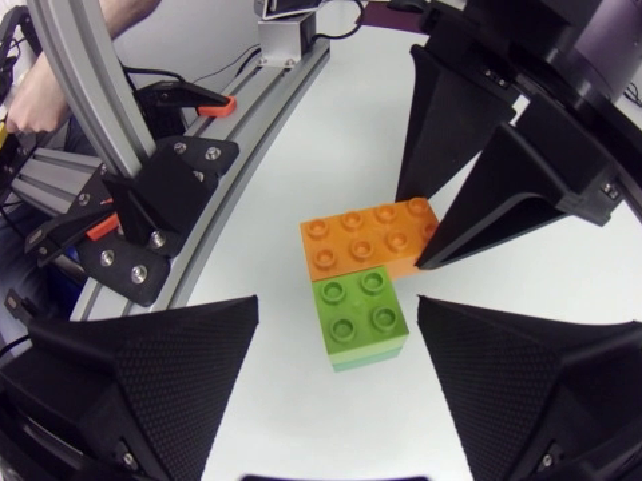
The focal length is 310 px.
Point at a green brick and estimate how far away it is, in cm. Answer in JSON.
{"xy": [364, 329], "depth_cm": 11.0}
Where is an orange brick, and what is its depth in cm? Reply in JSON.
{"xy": [371, 238], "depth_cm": 13.5}
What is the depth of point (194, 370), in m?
0.068
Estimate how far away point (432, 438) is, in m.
0.164
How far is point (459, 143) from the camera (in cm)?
13.0
